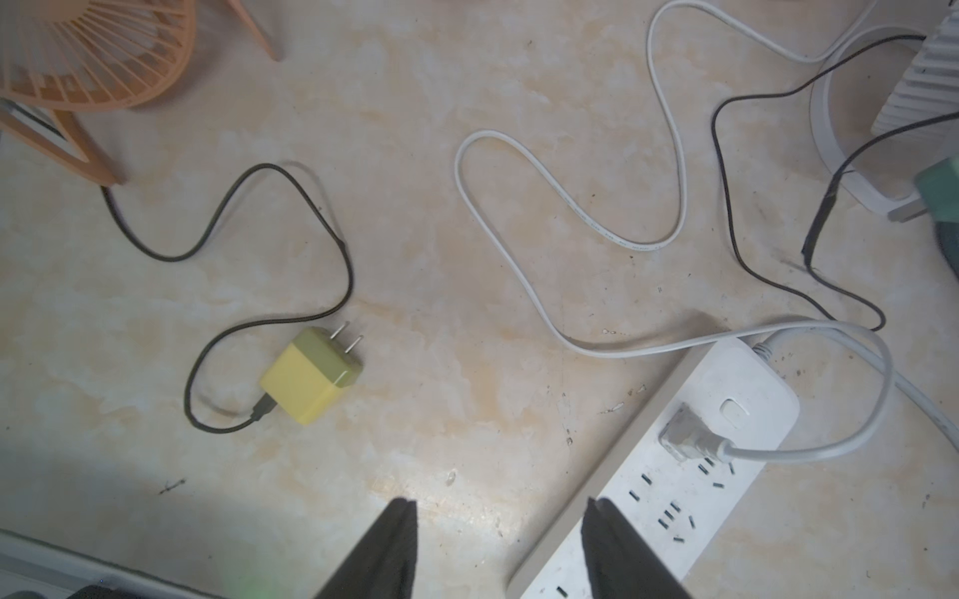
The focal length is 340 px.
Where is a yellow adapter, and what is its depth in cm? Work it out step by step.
Position in the image: (311, 376)
Opposite edges: (291, 342), (342, 391)
Size in the image = √((342 - 291)² + (391 - 342)²) = 71 px
Physical size ≈ 4.1 cm
Depth = focal length × physical size / size in the image = 340 × 4.1 / 71 = 19.6 cm
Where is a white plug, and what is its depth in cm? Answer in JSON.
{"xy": [685, 436], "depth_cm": 19.8}
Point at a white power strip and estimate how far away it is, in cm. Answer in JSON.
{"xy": [752, 378], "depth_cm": 21.2}
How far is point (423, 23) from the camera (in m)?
0.246
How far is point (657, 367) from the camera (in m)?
0.240
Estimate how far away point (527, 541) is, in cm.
22.6
